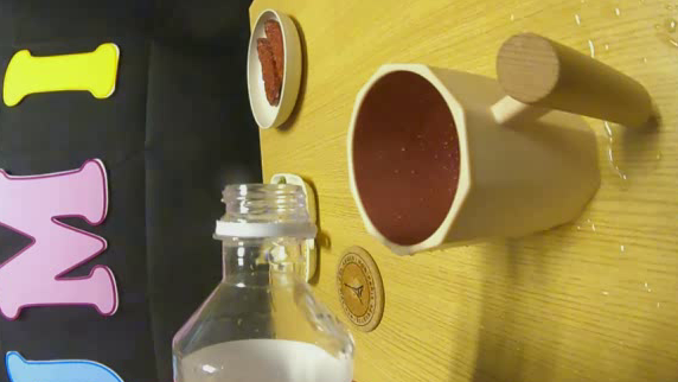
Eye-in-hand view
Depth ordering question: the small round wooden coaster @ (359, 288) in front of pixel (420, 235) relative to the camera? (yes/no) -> no
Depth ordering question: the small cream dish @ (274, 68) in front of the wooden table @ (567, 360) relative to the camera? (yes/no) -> no
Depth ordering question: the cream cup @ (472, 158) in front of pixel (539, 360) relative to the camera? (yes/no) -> yes
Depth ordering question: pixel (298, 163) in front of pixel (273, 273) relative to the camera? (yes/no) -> no
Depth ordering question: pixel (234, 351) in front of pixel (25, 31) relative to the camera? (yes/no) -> yes
